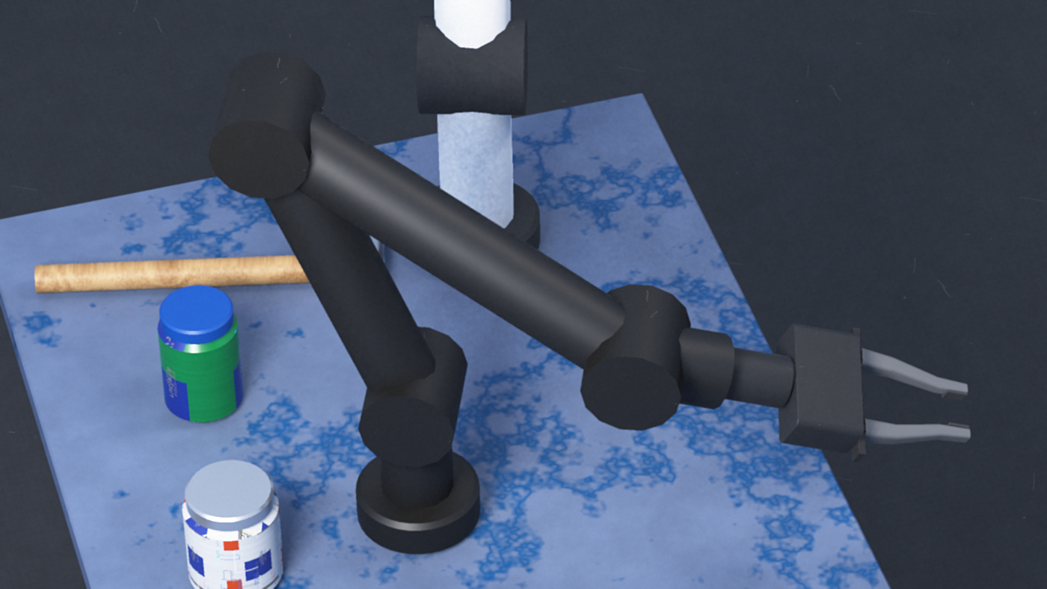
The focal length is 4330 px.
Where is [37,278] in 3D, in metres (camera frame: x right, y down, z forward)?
(-0.424, -0.014, 3.778)

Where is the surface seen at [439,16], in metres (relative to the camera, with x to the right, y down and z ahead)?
(-0.071, -0.235, 3.674)

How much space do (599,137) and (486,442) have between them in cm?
41.4

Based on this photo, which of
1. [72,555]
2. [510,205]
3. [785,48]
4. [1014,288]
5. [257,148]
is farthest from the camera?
[785,48]

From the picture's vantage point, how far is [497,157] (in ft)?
12.272

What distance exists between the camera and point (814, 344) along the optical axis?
3391 millimetres

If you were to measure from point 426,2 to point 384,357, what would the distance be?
1.864 m

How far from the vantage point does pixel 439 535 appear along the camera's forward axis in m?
3.530

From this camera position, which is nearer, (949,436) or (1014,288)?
(949,436)

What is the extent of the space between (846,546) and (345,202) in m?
0.541

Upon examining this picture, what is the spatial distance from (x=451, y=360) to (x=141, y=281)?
40.7 centimetres

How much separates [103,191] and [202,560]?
1568mm

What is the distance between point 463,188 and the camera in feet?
12.327

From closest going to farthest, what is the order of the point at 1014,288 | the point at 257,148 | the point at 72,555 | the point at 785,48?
the point at 257,148, the point at 72,555, the point at 1014,288, the point at 785,48

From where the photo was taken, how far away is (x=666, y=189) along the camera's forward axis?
3.888 m

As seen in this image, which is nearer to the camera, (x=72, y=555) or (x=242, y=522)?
(x=242, y=522)

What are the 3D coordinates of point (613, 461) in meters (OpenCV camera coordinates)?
(0.075, 0.140, 3.624)

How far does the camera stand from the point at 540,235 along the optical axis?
3.829 meters

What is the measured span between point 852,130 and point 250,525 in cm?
175.0

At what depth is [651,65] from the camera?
16.896 feet

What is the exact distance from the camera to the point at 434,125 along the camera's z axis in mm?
5073

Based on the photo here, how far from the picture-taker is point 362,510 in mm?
3544

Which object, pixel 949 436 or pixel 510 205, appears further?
pixel 510 205
